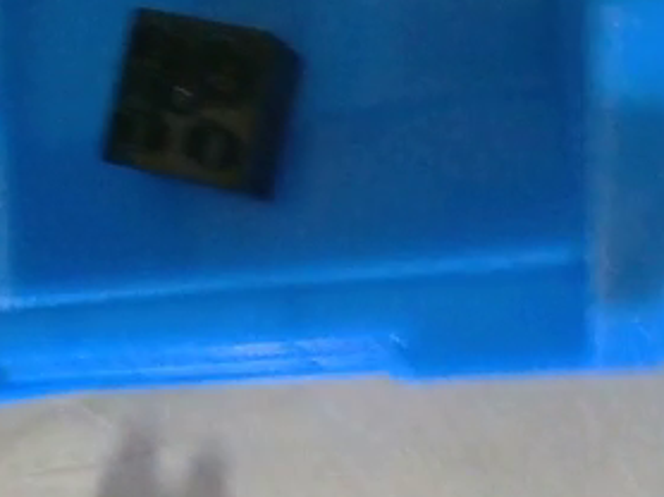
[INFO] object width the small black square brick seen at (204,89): 1.3 inches
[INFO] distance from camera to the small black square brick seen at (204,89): 7.3 inches
